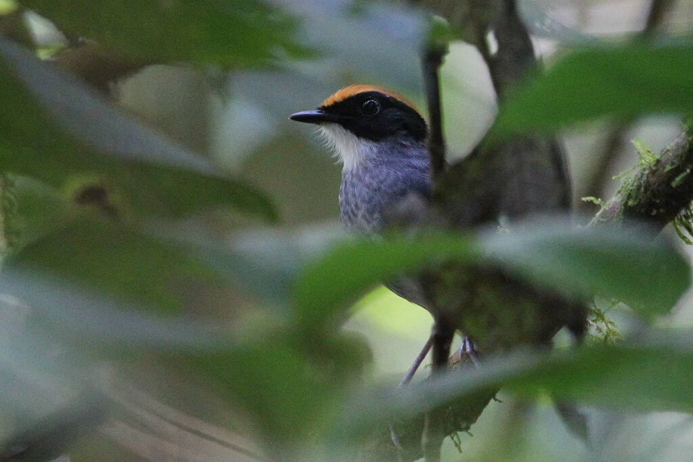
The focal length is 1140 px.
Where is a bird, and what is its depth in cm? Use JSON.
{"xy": [445, 203], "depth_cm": 28.5}
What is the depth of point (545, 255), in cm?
22.8
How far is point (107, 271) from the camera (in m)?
0.271
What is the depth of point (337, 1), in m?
0.303
